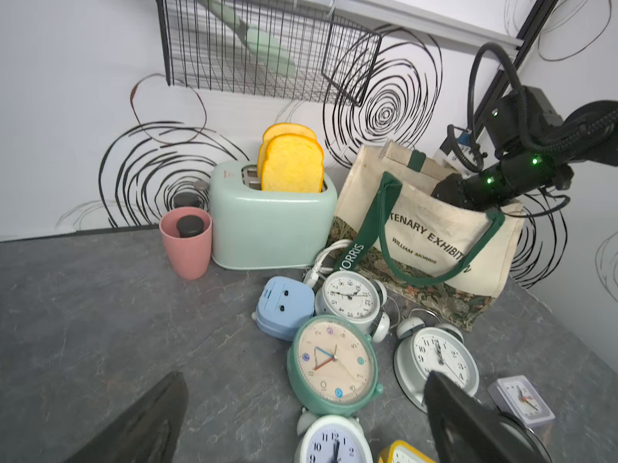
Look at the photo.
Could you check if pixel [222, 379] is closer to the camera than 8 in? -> No
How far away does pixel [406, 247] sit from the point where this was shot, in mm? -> The depth is 446 mm.
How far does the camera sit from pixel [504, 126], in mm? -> That's 376 mm.
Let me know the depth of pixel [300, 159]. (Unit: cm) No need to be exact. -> It's about 43 cm away.
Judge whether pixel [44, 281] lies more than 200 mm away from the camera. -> Yes
